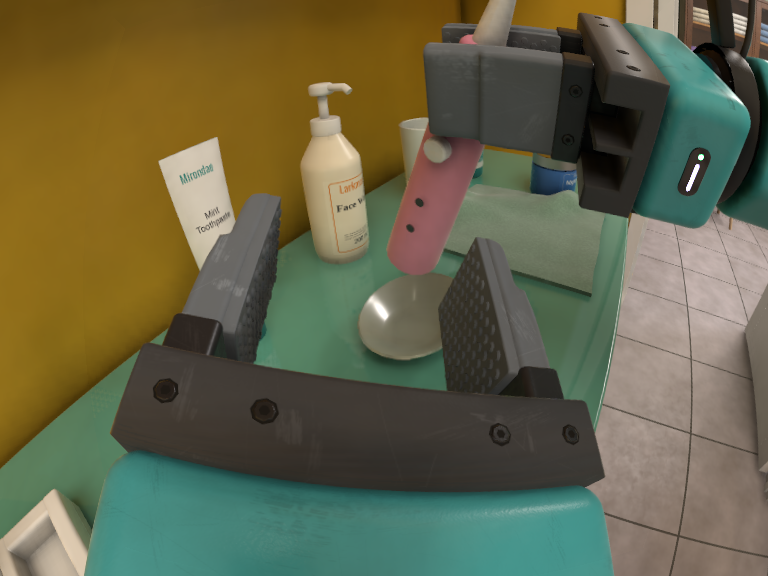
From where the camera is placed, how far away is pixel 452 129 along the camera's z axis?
14.2cm

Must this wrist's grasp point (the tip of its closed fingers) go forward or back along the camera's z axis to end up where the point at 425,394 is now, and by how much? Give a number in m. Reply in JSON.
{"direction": "back", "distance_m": 0.061}

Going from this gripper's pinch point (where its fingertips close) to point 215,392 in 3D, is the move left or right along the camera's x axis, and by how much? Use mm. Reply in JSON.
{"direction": "left", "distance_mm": 23}

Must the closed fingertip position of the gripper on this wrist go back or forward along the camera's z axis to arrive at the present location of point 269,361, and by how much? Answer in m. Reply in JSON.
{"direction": "forward", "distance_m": 0.141}

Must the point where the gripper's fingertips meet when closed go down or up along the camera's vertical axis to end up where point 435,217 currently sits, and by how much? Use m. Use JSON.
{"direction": "up", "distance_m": 0.026}

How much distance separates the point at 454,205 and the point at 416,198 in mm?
20

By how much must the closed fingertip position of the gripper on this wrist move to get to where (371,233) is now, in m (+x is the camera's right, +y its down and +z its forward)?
(-0.009, -0.050, 0.290)

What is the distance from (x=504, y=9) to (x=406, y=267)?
0.16 meters

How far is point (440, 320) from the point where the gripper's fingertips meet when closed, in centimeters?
3.6

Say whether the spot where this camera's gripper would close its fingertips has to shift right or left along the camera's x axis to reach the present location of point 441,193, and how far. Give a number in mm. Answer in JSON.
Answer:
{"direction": "right", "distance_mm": 33}

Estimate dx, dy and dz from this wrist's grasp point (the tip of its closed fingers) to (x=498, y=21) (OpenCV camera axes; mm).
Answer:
(48, -89, -16)

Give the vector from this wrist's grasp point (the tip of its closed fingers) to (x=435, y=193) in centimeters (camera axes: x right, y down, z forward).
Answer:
(3.0, -3.6, 5.2)

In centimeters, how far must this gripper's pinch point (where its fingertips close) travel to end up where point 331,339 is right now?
16.8

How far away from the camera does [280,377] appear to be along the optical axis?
0.06 meters

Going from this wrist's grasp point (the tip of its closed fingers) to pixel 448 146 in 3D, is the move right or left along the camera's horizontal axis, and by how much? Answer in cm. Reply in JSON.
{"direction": "right", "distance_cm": 3.3}

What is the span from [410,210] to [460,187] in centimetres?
3.2

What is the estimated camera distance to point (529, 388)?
0.08 meters

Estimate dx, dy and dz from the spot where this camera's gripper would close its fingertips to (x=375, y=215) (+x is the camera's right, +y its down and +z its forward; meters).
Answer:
(-0.005, -0.078, 0.327)

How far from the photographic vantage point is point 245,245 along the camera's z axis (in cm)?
9.3

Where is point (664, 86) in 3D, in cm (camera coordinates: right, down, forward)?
(7.9, -5.7, 7.7)
